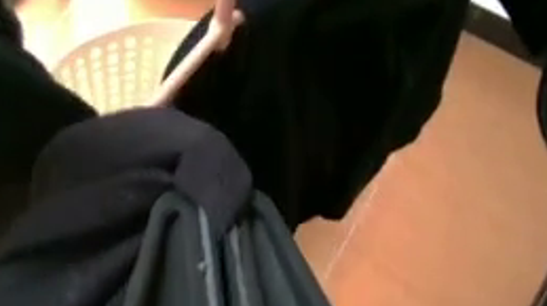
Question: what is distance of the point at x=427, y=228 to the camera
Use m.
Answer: 1.58 m, roughly.

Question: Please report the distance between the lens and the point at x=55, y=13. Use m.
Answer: Approximately 1.65 m.

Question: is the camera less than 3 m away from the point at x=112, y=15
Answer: Yes.

